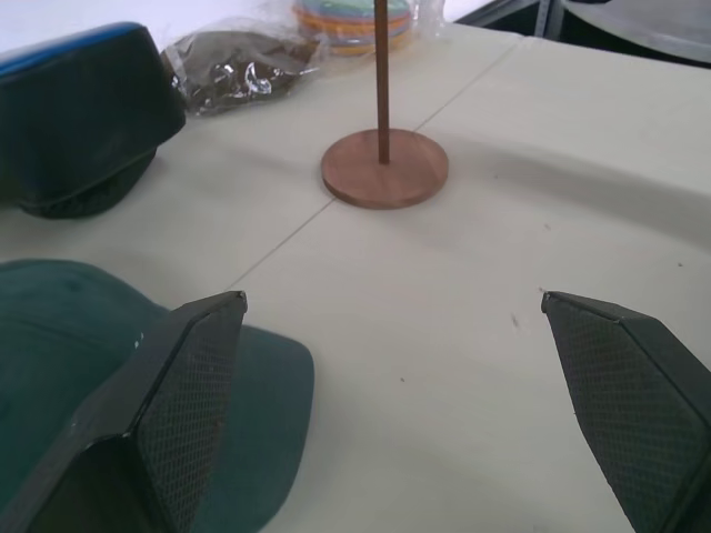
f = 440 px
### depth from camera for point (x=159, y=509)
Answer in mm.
61 millimeters.

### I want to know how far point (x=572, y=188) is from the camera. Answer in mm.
446 millimeters.

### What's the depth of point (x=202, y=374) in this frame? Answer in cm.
7.6 centimeters.

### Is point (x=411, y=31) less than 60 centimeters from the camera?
No.

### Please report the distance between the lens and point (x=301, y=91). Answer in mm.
619 millimeters.

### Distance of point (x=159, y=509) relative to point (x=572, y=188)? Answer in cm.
47.4 centimeters.

